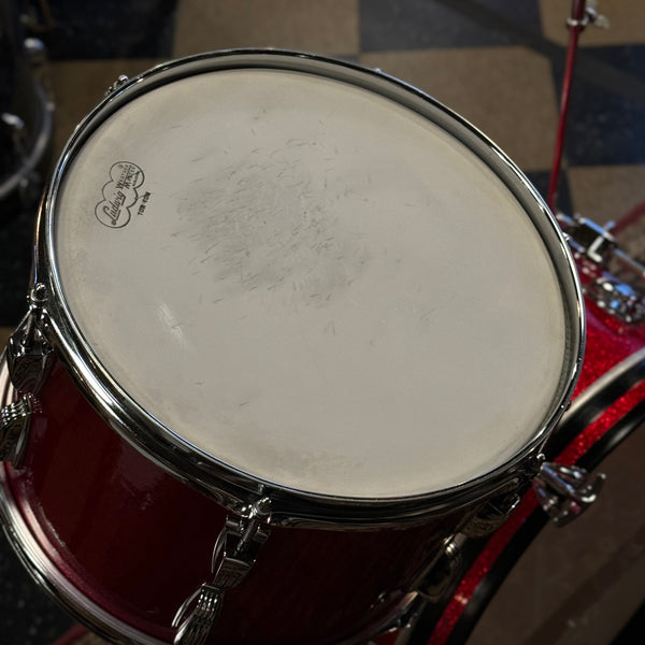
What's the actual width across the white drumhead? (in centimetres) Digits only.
33.3

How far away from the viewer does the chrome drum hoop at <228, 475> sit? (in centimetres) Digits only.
75.3

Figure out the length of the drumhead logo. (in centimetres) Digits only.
4.3

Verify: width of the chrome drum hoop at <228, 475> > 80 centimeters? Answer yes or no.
No.

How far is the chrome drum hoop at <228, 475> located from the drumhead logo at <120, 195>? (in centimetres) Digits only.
20.7

